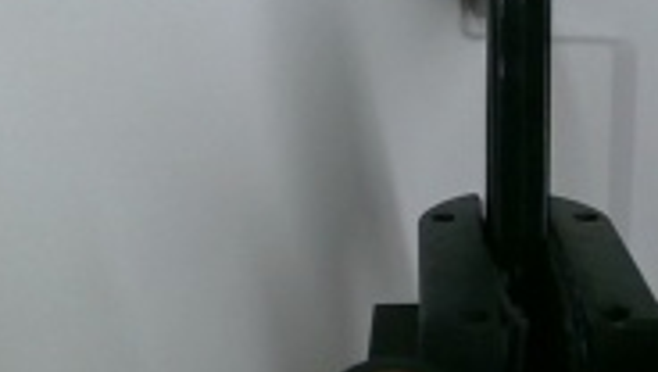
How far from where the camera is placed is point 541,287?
91 mm

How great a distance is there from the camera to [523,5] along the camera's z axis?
0.09m

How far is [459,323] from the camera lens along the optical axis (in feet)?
0.25

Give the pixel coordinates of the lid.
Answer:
[184, 134]

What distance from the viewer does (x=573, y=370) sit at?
7.4 cm

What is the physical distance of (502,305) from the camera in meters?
0.08

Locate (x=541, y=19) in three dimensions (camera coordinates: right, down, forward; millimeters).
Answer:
(25, -19, 88)

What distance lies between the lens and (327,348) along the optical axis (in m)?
0.20

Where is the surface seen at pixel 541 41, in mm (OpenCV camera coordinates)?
(25, -17, 88)

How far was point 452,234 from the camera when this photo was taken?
0.10 m

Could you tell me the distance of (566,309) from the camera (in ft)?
0.26
